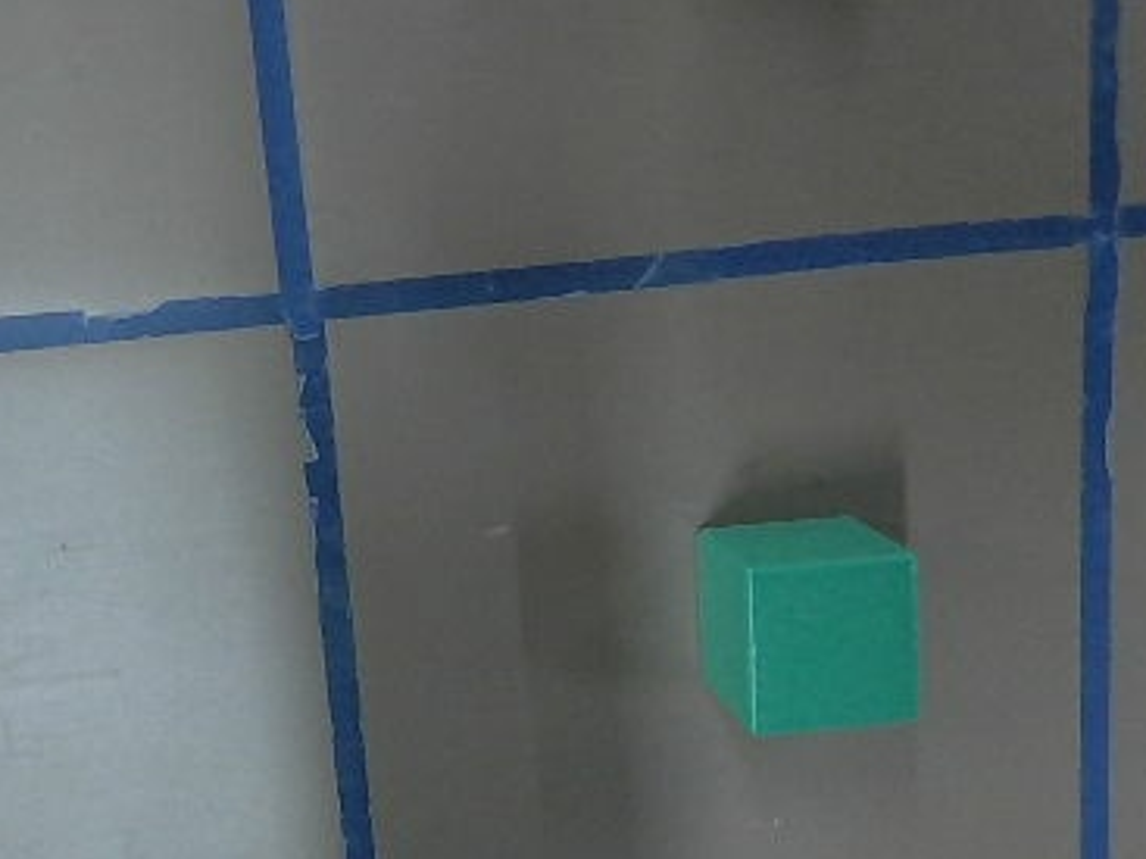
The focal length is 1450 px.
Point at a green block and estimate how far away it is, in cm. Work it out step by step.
Pixel: (807, 626)
Edges: (701, 632), (919, 616)
Size in pixels = sqrt((919 - 701)**2 + (632 - 616)**2) = 219 px
Actual size ~ 6.3 cm
Depth = focal length * actual size / size in pixels = 1450 * 6.3 / 219 = 41.7 cm
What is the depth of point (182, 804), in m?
0.45
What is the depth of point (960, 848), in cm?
47.1
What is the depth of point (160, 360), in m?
0.42
